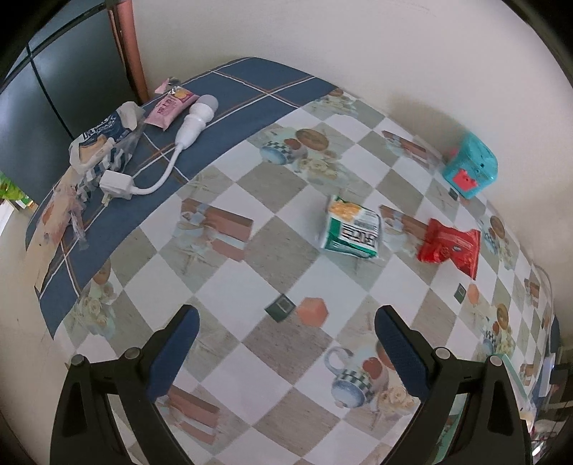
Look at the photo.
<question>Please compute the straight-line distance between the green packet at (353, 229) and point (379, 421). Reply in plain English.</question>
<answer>My estimate is 8.6 inches.</answer>
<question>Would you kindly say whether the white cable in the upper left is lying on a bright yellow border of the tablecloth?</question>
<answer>No, the border is dark blue.</answer>
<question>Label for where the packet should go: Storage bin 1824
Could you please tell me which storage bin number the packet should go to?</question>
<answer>Bin 1824</answer>
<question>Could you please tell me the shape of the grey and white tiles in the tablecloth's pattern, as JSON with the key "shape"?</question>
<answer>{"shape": "square"}</answer>
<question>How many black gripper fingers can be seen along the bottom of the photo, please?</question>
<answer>There are two black gripper fingers.</answer>
